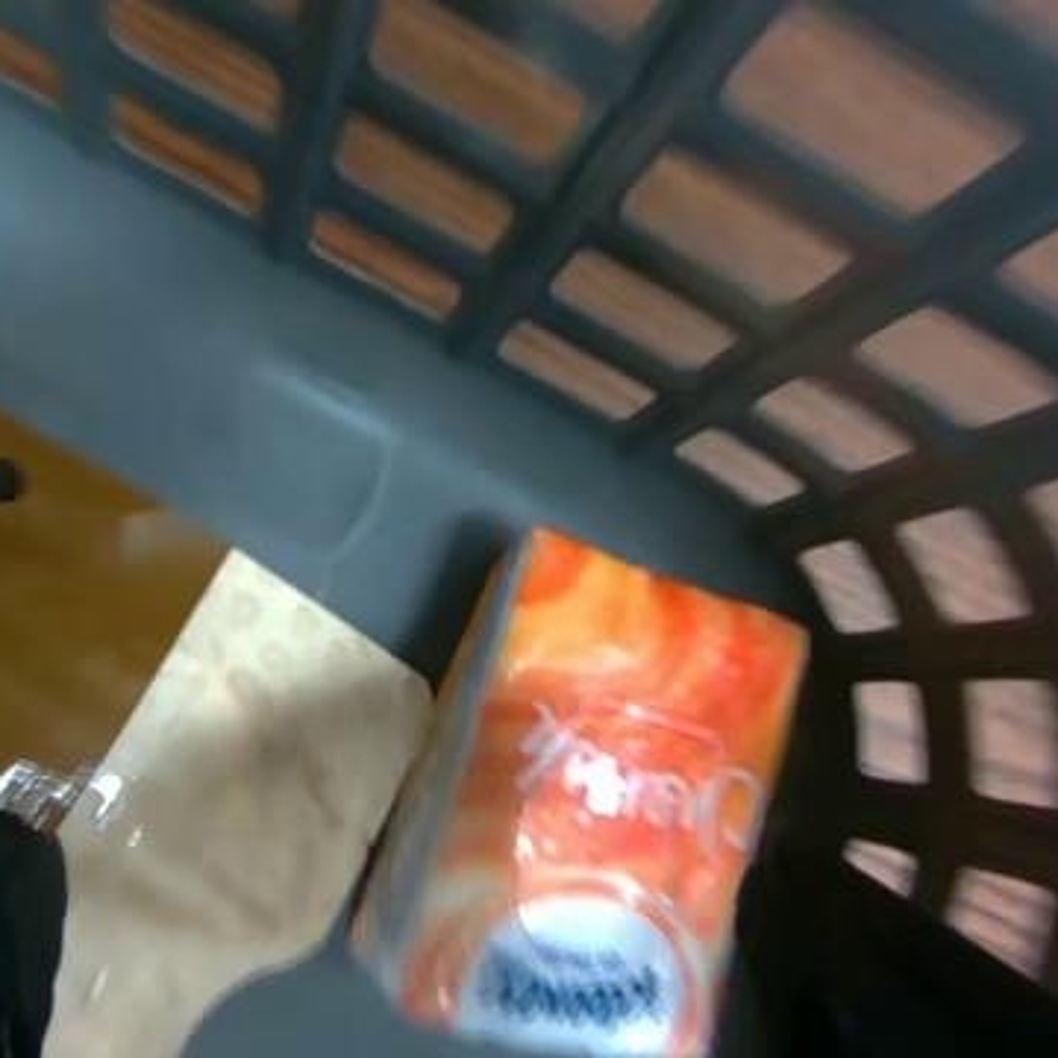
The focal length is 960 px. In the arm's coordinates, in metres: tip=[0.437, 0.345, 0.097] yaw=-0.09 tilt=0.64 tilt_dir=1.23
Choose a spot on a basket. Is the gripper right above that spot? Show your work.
Basket: at (695, 248)
Where the gripper would land: (314, 794)
Gap right in the image ≈ 0.041 m
Gap up in the image ≈ 0.074 m
Image right, in the arm's axes = (cos(yaw), sin(yaw)) = (cos(-0.09), sin(-0.09)) = (0.996, -0.090)
Image up, in the arm's axes = (-sin(yaw), cos(yaw)) = (0.090, 0.996)
Move = gap right × image right + gap up × image up = 0.041 × (0.996, -0.090) + 0.074 × (0.090, 0.996) = (0.047, 0.070) m
Goal = tip + move = (0.437, 0.345) + (0.047, 0.070) = (0.484, 0.415) m
Distance to move = √(0.047² + 0.070²) = 0.084 m
Lined up (within 0.02 m)? 0.084 ≥ 0.02, so no
